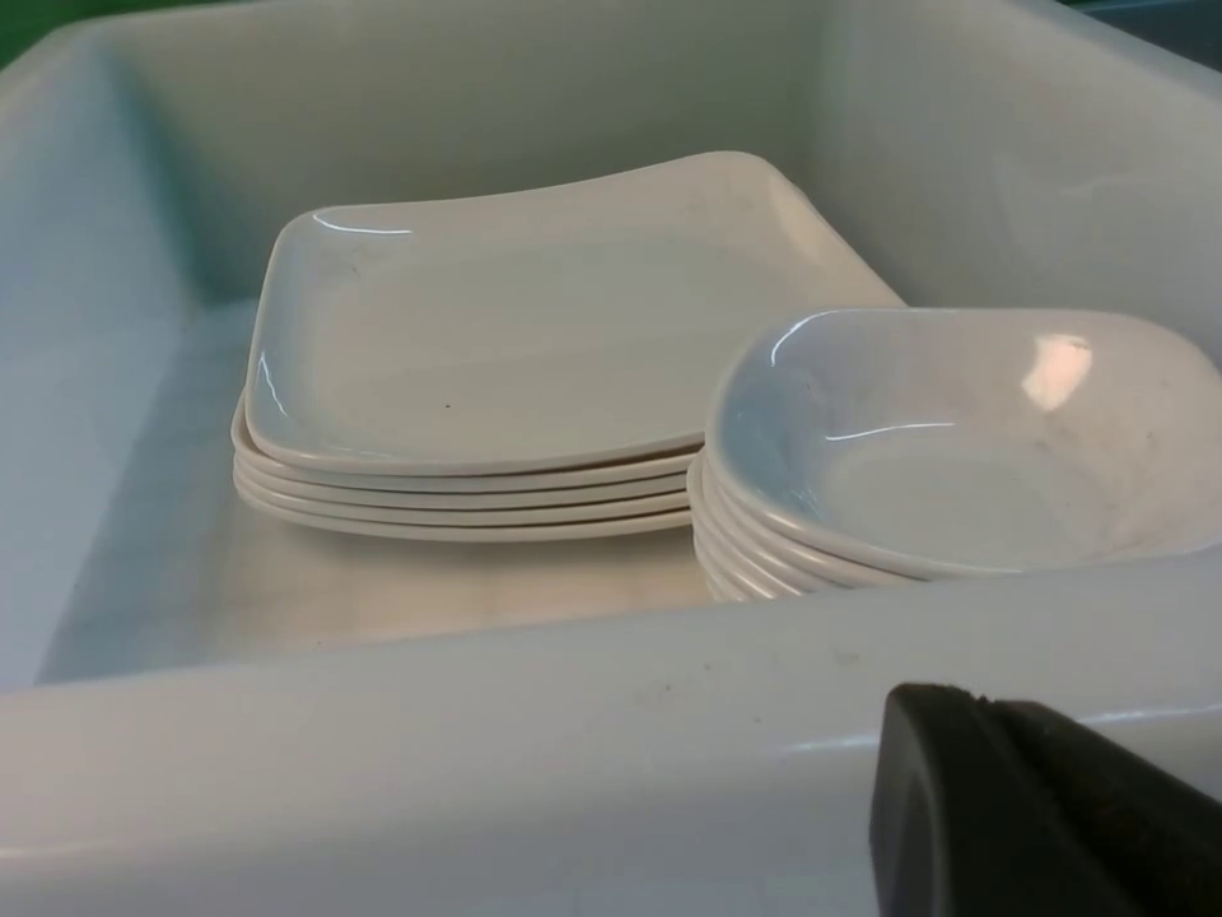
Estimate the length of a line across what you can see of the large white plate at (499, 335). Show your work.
Actual span: about 23.3 cm
Edge pixels: (249, 367), (876, 276)
Span in the image = sqrt((876 - 249)^2 + (367 - 276)^2) = 634 px
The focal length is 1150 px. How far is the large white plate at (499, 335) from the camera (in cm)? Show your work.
Distance = focal length * actual span / span in the image = 1150 * 23.3 / 634 = 42.3 cm
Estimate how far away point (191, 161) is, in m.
0.545
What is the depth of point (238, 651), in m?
0.358
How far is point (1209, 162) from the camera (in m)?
0.295
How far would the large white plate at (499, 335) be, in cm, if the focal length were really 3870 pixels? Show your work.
Distance = focal length * actual span / span in the image = 3870 * 23.3 / 634 = 142.2 cm
